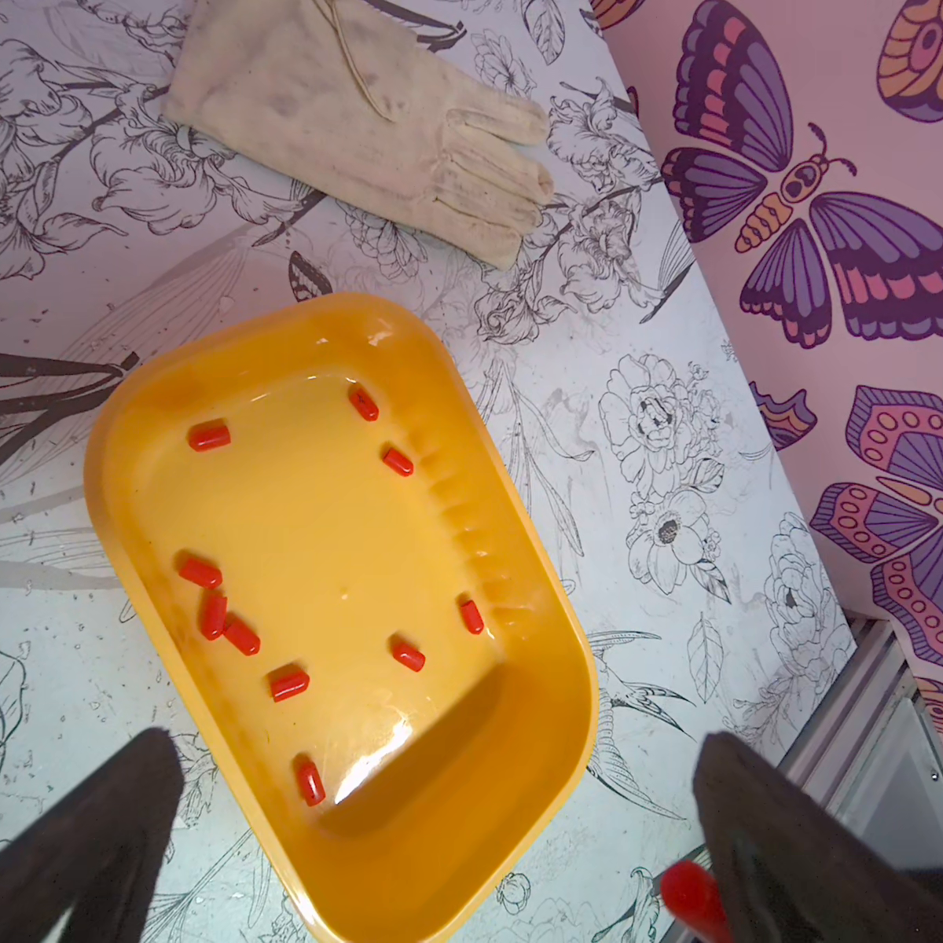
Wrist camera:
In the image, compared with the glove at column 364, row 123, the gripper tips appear lower.
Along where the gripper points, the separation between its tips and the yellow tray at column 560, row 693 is 14.2 cm.
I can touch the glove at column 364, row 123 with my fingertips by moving 4.7 cm to the left, 11.6 cm up and 32.9 cm forward.
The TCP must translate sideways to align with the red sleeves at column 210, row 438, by 11.1 cm to the left.
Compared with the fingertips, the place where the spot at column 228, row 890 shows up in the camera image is lower.
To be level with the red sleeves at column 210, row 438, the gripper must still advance 17.4 cm.
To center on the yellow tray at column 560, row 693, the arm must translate right.
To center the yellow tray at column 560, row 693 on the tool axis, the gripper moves 6.7 cm to the right and 14.8 cm down.
